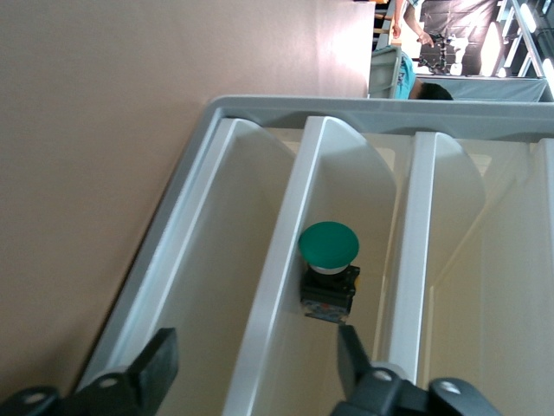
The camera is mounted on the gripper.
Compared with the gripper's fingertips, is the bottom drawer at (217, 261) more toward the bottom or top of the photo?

The bottom drawer at (217, 261) is closer to the top edge than the gripper's fingertips.

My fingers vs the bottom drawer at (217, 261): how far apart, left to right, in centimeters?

For the bottom drawer at (217, 261): 3.6 centimeters left.

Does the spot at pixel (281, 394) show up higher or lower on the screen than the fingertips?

The spot at pixel (281, 394) is lower in the image.

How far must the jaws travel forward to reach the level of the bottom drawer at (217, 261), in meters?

The bottom drawer at (217, 261) is 0.086 meters ahead.

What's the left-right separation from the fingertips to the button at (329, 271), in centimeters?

Maybe 4.2 centimeters right.

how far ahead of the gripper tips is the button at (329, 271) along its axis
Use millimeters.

Roughly 52 millimeters.

